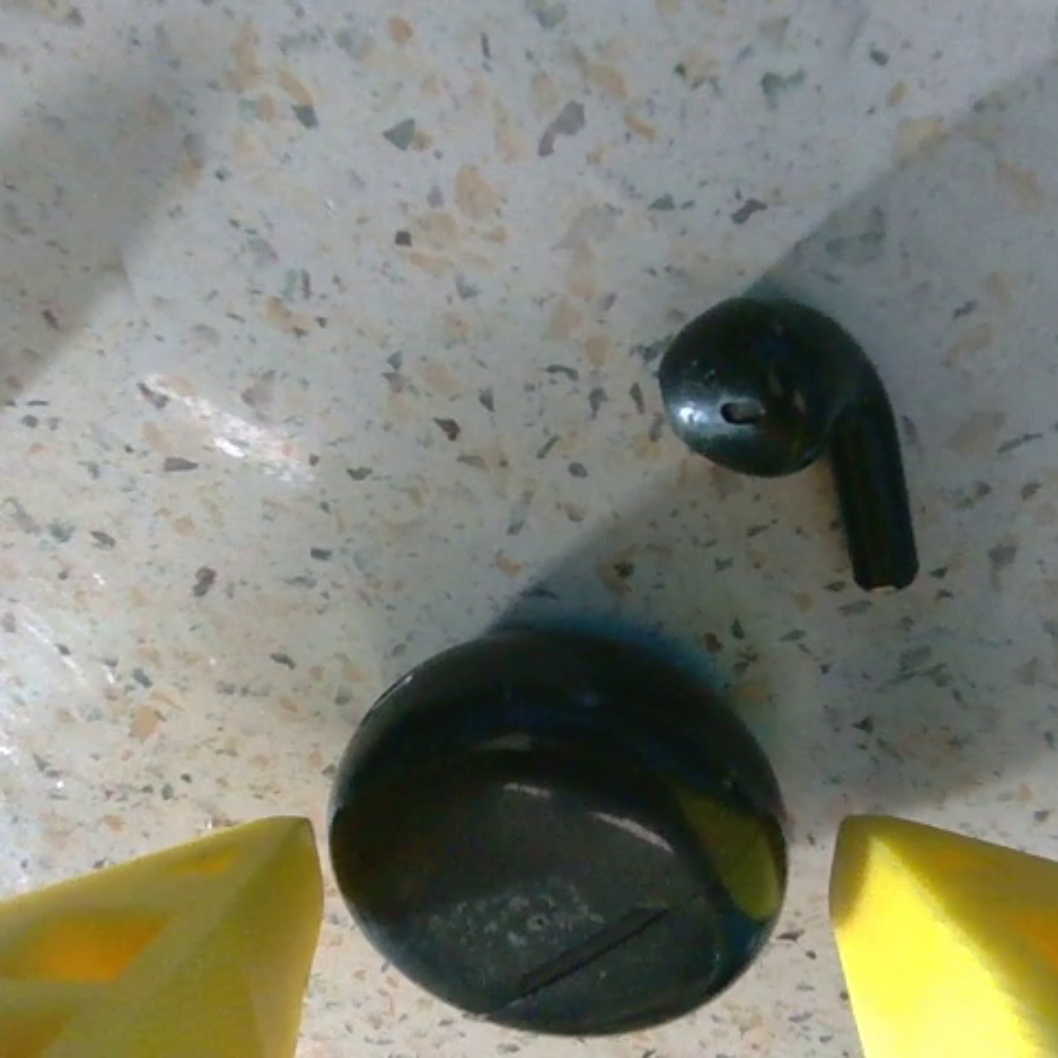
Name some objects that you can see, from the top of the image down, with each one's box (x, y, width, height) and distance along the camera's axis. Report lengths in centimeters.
- black plastic object: [659, 298, 260, 293]; 7.0 cm
- black plastic object: [331, 628, 456, 408]; 8.0 cm

